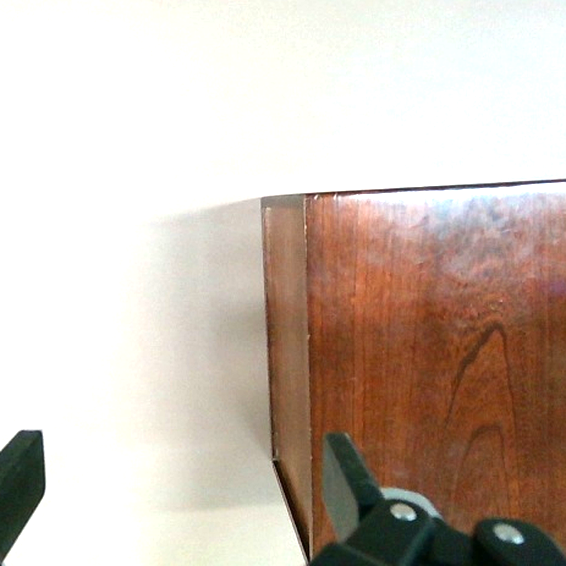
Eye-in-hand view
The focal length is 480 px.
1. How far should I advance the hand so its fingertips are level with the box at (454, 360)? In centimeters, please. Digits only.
22.8
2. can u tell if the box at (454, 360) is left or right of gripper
right
